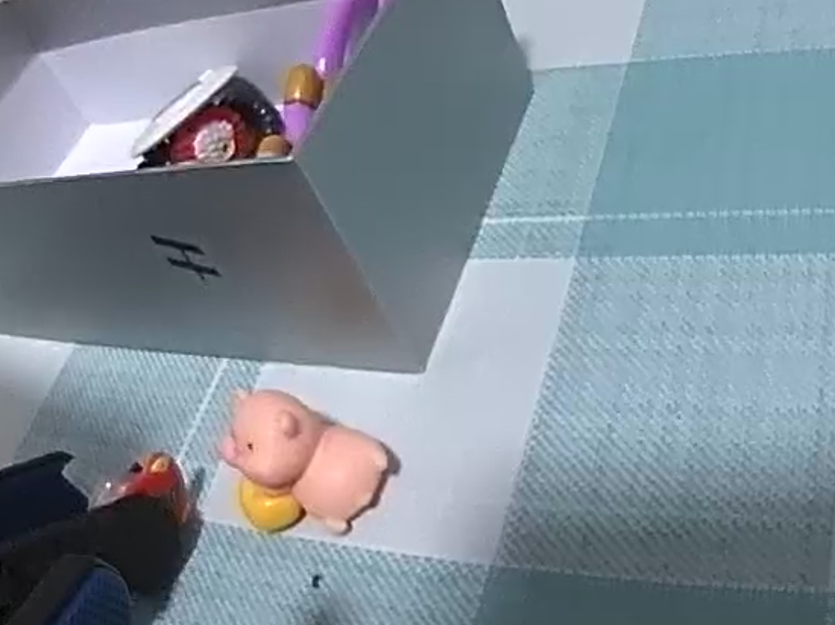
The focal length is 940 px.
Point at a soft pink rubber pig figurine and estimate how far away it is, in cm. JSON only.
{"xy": [287, 448], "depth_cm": 17.4}
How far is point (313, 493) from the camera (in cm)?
17.5
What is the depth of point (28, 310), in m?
0.235
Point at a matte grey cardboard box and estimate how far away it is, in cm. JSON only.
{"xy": [0, 194], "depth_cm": 18.9}
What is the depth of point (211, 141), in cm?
25.8
